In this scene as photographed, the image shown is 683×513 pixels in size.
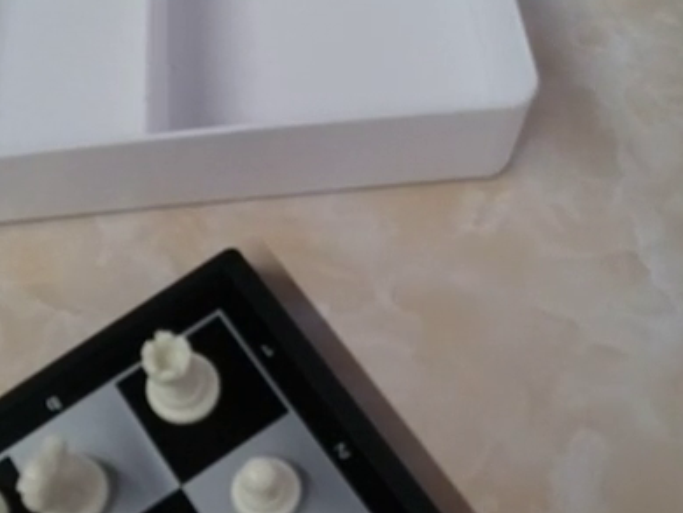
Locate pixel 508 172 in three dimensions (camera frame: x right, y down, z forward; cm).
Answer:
(4.9, -2.5, 26.1)

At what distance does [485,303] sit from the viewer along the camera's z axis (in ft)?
0.80

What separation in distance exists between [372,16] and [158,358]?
14.5cm

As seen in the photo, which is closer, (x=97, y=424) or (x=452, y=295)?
(x=97, y=424)

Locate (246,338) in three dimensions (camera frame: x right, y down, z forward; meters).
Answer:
(-0.024, 0.021, 0.222)

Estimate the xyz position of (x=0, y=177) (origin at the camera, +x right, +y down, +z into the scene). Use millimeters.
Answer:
(-91, -22, 230)

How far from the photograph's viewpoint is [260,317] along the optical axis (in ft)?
0.73

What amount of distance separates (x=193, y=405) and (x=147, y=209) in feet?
0.24

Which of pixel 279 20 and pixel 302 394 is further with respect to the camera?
pixel 279 20

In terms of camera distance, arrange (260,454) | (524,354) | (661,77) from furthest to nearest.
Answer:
(661,77), (524,354), (260,454)

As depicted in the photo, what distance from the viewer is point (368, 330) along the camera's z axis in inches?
9.44

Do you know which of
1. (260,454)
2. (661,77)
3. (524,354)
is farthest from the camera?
(661,77)

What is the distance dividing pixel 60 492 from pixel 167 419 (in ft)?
0.11

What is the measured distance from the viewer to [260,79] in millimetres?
275

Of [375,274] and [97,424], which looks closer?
[97,424]

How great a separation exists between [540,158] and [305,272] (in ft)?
0.26

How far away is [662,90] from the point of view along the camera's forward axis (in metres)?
0.27

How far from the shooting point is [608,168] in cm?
26.1

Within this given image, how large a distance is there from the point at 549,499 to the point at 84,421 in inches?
4.65

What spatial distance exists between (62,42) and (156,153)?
0.08 meters

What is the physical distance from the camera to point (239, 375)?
0.712ft

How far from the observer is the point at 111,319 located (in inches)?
9.51

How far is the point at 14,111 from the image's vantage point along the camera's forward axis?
0.27 metres
